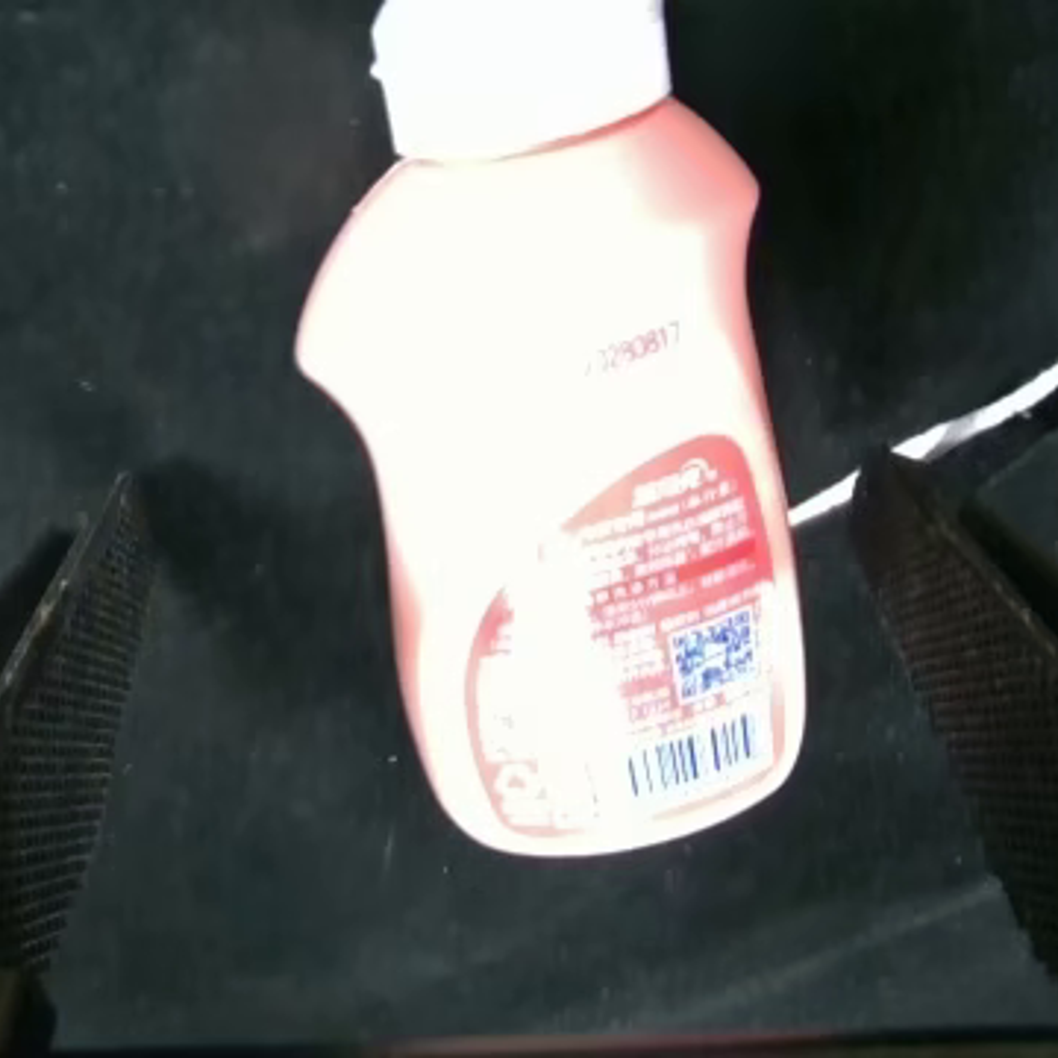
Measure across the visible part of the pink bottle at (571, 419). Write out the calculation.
True size ~ 4.4 cm
Opposite edges: (363, 442), (766, 399)
Apparent size = sqrt((766 - 363)**2 + (442 - 399)**2) = 405 px
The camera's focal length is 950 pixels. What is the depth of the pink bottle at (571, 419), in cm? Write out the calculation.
Depth = focal length * true size / apparent size = 950 * 4.4 / 405 = 10.3 cm
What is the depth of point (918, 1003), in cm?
19.9
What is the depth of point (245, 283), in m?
0.11
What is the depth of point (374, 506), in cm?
13.0
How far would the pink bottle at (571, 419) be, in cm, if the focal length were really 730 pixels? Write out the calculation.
Depth = focal length * true size / apparent size = 730 * 4.4 / 405 = 7.9 cm
